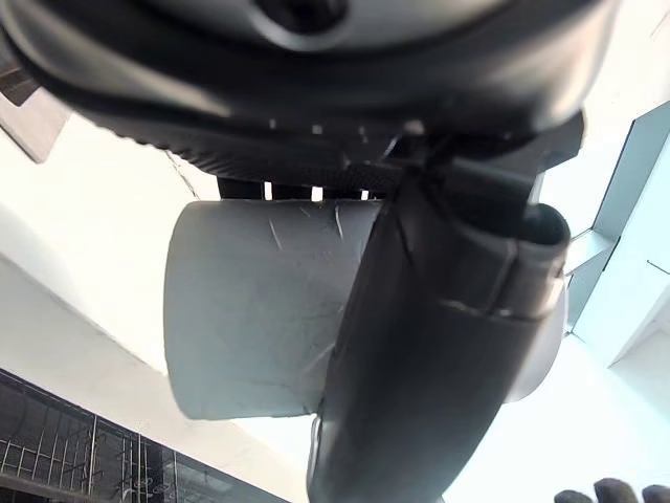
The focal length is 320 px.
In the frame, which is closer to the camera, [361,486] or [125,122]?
[125,122]

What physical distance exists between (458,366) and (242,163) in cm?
5.8

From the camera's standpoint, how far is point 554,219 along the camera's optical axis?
0.05 metres

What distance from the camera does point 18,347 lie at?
0.11m

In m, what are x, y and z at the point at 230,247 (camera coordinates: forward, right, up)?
(0.085, -0.032, 0.004)

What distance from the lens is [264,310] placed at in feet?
0.27

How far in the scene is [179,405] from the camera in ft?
0.28

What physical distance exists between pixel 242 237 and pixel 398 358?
0.178 ft

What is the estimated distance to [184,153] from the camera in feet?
0.20

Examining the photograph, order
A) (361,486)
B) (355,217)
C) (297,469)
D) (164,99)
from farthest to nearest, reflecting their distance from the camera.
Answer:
(297,469) > (355,217) > (361,486) > (164,99)

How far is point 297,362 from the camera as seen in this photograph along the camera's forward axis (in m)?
0.08

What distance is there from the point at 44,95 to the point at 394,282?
297mm

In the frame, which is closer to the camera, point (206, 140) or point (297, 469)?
point (206, 140)

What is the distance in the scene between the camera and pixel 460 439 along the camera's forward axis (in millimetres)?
61

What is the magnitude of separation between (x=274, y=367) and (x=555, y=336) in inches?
3.05

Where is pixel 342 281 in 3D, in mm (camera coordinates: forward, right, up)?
(84, -2, -5)

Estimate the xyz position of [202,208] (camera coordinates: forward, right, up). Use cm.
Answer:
(9.1, -4.2, 1.6)

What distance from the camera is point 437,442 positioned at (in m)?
0.06

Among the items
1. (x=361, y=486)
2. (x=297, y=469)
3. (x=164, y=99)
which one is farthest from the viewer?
(x=297, y=469)

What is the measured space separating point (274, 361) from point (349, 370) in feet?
0.08

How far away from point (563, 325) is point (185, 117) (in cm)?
10.2

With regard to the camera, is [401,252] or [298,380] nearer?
[401,252]

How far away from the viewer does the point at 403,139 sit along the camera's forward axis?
5.2 centimetres
